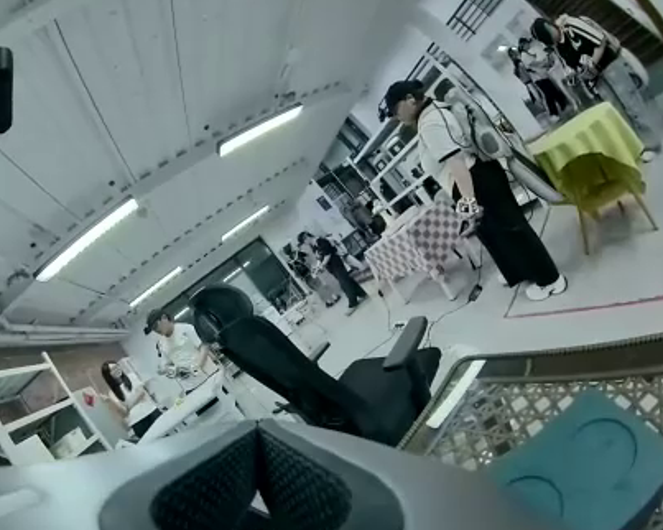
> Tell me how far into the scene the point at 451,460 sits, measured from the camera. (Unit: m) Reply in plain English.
The range from the camera to the point at 451,460 is 0.34 metres.
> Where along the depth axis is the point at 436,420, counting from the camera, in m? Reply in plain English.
The scene depth at the point at 436,420 is 0.44 metres.
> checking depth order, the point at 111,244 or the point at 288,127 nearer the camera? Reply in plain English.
Of the two, the point at 111,244 and the point at 288,127, the one nearest the camera is the point at 111,244.
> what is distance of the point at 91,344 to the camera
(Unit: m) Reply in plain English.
Measured from the camera, the point at 91,344 is 2.89 metres away.
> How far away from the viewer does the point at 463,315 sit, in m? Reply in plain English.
In camera coordinates, the point at 463,315 has a depth of 1.92 metres.
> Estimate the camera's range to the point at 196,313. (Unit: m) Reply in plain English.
The distance between the lens and the point at 196,313 is 0.68 metres.
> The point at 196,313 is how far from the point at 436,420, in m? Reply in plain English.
The Euclidean distance from the point at 436,420 to the point at 196,313 measures 0.70 metres.
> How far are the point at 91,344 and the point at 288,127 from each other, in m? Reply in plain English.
The estimated distance from the point at 288,127 to the point at 91,344 is 5.03 metres.
